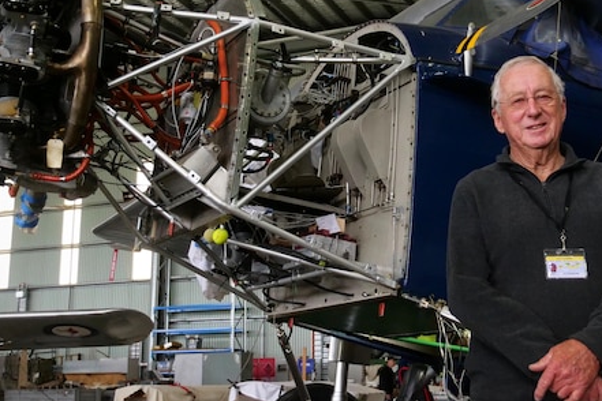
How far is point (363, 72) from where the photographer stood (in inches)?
183

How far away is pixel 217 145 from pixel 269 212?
670mm

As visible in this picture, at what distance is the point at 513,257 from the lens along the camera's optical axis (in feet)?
6.68

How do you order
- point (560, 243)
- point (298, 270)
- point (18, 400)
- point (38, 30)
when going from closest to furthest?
1. point (560, 243)
2. point (38, 30)
3. point (298, 270)
4. point (18, 400)

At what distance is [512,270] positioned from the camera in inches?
80.2

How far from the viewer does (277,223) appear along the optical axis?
467 cm

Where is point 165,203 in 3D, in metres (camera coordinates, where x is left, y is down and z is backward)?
(0.71, 0.02, -4.46)

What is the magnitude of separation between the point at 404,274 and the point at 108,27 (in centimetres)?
195

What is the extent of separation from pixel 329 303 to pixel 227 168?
1.02 metres

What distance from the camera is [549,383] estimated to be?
1.85 m

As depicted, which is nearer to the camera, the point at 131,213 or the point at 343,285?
the point at 343,285

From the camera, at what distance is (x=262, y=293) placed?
200 inches

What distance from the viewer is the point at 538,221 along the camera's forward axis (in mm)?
2051

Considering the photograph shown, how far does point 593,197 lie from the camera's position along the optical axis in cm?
206

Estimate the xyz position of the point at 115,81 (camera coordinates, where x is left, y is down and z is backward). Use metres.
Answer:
(0.90, -0.58, -4.10)

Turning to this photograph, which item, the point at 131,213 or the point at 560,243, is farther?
the point at 131,213

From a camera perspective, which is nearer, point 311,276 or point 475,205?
point 475,205

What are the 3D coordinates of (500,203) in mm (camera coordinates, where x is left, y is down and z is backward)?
(-514, 9, -2090)

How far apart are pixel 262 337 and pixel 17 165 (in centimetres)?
1835

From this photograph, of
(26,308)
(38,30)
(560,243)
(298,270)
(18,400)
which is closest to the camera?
(560,243)

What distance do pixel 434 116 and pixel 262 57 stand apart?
3.38 feet

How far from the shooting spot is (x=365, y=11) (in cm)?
1669

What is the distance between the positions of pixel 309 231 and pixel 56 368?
16984mm
